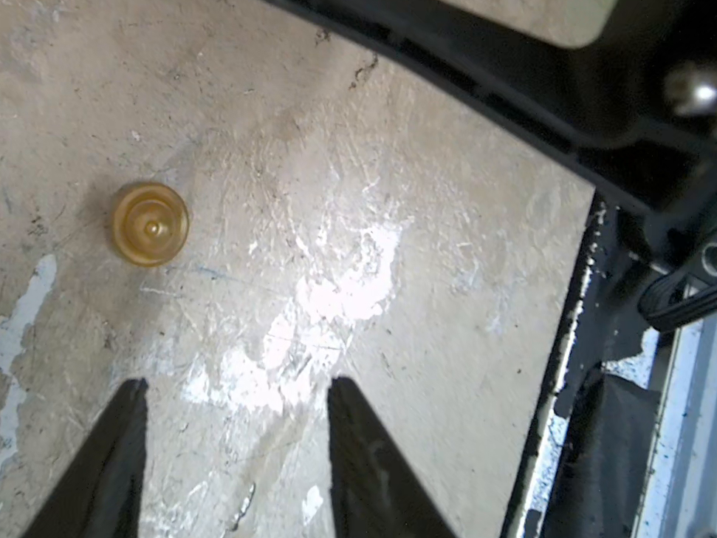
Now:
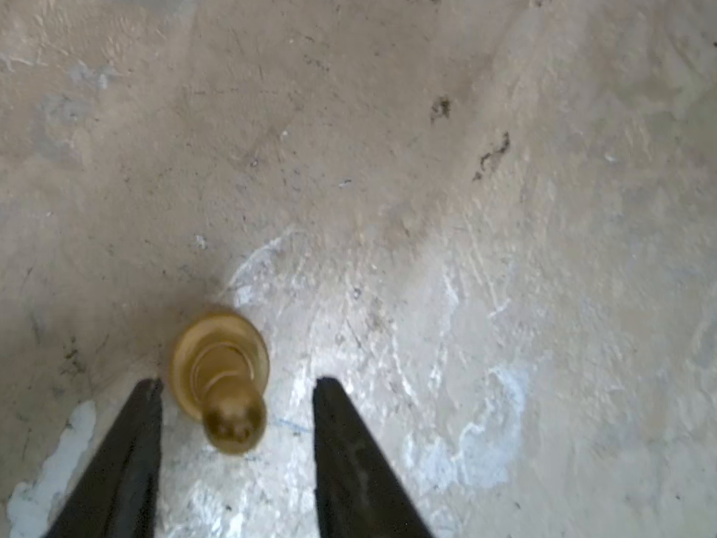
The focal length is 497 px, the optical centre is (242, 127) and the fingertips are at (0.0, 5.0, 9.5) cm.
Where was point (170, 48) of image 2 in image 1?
out of view
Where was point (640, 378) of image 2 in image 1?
[485, 236]
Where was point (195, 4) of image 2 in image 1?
out of view
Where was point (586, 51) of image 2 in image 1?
out of view
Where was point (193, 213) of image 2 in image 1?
[129, 115]
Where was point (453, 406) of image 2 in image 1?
[336, 257]
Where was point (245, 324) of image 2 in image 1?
[171, 192]
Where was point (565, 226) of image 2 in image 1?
[423, 122]
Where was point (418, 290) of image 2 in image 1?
[307, 171]
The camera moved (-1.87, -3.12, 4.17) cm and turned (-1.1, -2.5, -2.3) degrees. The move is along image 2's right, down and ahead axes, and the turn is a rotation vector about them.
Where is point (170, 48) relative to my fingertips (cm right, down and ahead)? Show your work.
Match in image 1: out of view, so can't triangulate
Depth ~ 14.1 cm
Right of the camera = (x - centre x) * depth / focal length = (170 - 242) * 14.1 / 497 = -2.0 cm
Down from the camera = (y - centre y) * depth / focal length = (48 - 127) * 14.1 / 497 = -2.2 cm
From the fingertips = (right, down, depth) - fingertips = (-2.0, -2.2, 14.1) - (0.0, 5.0, 9.5) = (-2.0, -7.2, 4.6) cm
Between the fingers? no
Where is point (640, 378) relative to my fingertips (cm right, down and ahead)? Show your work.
Match in image 1: (485, 236)
Lens distortion: small
Without the rotation = (485, 236) rotated by (1.1, 2.5, 2.3) degrees = (507, 239)
Disparity in y = 239 - 378 = -139 px
Pixels from centre = 239 - 127 = 112 px
Depth = (focal length * move down - pixels from centre * move ahead) / disparity = (497 * (-3.12) - 112 * 4.17) / (-139) = (-1550.64 - 467.04) / (-139) = -2017.68 / (-139) = 14.5 cm
Right of the camera ~ 11.7 cm
Down from the camera ~ 6.9 cm
From the fingertips = (right, down, depth) - fingertips = (11.7, 6.9, 14.5) - (0.0, 5.0, 9.5) = (11.7, 1.9, 5.0) cm
Between the fingers? no
